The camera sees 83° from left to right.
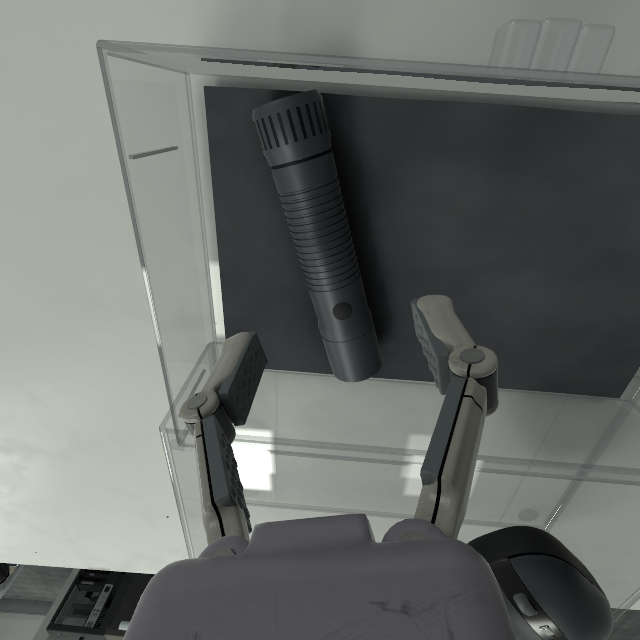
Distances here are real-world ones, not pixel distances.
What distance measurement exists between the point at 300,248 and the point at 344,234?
0.02 metres

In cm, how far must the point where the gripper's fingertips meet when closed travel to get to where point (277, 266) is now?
9.9

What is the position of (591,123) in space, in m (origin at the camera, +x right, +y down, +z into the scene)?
(0.128, -0.093, 0.169)

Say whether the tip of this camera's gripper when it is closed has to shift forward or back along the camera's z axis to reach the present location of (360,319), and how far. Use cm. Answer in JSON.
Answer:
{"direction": "forward", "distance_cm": 6.9}

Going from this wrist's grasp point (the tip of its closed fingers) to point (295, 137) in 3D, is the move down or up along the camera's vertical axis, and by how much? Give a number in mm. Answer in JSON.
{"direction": "up", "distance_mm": 87}

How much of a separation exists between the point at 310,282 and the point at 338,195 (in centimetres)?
4.6

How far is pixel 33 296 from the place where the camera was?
245 mm

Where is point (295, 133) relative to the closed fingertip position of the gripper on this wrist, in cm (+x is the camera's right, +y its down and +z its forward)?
(-1.5, -8.8, 2.0)

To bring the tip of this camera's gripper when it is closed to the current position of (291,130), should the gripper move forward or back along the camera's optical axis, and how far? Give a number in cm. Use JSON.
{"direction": "forward", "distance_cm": 2.0}

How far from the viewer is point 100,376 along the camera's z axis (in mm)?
278

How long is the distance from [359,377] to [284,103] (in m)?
0.14

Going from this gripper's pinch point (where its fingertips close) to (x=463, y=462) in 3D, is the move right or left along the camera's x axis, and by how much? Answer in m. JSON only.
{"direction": "right", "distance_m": 0.024}

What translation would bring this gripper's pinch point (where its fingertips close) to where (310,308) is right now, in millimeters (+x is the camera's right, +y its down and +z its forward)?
(-11, -18, 98)

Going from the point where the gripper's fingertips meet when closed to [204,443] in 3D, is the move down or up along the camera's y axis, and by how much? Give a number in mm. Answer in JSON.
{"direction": "down", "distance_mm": 22}

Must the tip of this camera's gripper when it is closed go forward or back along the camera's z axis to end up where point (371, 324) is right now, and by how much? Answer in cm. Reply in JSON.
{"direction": "forward", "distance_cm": 7.6}

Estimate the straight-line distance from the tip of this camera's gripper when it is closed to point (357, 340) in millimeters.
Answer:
73

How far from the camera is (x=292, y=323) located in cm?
23.3

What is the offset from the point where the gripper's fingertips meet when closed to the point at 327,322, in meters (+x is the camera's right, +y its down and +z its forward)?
(-0.001, -0.009, 0.069)

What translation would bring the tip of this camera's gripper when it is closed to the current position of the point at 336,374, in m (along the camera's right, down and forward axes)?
(0.005, 0.023, 0.090)

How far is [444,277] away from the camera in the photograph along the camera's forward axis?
0.694ft
